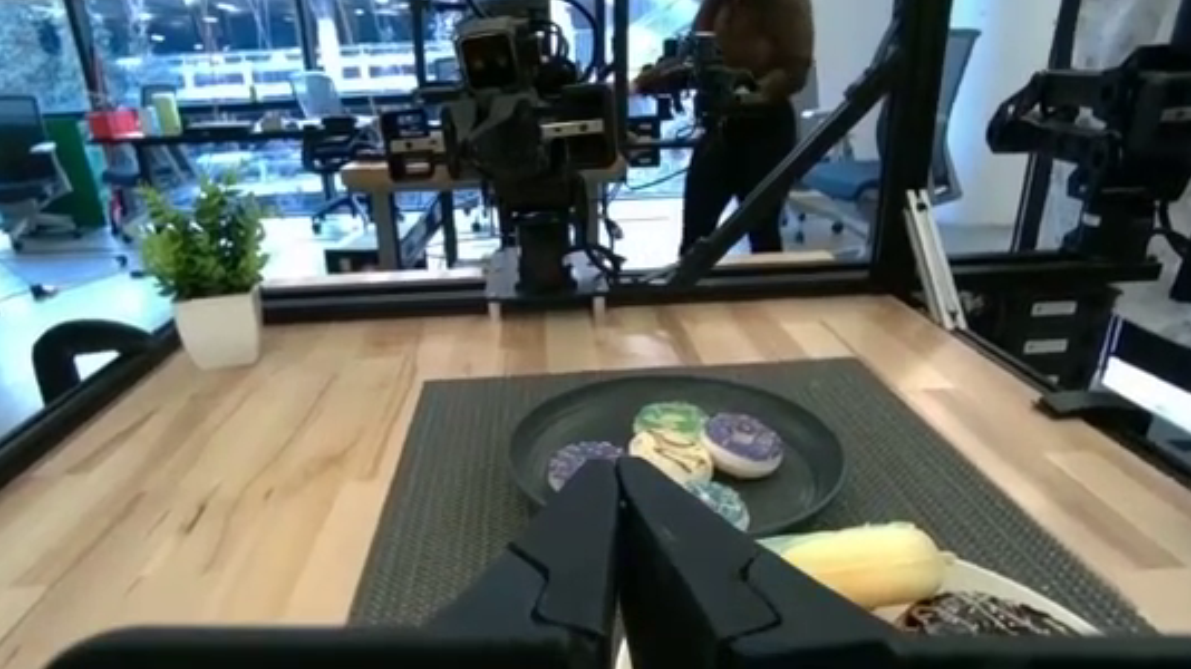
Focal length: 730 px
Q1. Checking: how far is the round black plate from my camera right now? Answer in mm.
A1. roughly 491 mm

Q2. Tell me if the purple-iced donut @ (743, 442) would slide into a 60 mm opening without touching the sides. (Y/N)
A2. Y

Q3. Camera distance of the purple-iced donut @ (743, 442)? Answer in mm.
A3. roughly 429 mm

